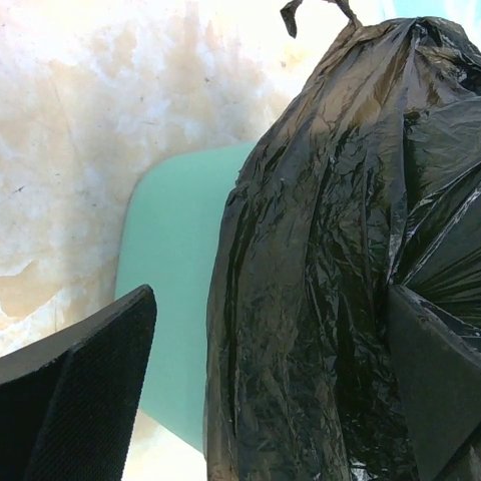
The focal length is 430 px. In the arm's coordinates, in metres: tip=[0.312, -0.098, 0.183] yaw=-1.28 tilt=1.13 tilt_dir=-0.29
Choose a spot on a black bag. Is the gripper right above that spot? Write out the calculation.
Black bag: pixel (439, 180)
Where the gripper would land: (58, 269)
Gap right in the picture ≈ 0.026 m
Gap up in the picture ≈ 0.039 m
Picture right, in the arm's axes = (cos(yaw), sin(yaw)) = (cos(-1.28), sin(-1.28)) = (0.287, -0.958)
Picture up, in the arm's axes = (-sin(yaw), cos(yaw)) = (0.958, 0.287)
Move = gap right · picture right + gap up · picture up = 0.026 · (0.287, -0.958) + 0.039 · (0.958, 0.287) = (0.045, -0.014) m
Goal = tip + move = (0.312, -0.098) + (0.045, -0.014) = (0.357, -0.112) m
Length of the move = √(0.045² + (-0.014)²) = 0.047 m
Lined up (within 0.02 m)? 0.047 ≥ 0.02, so no
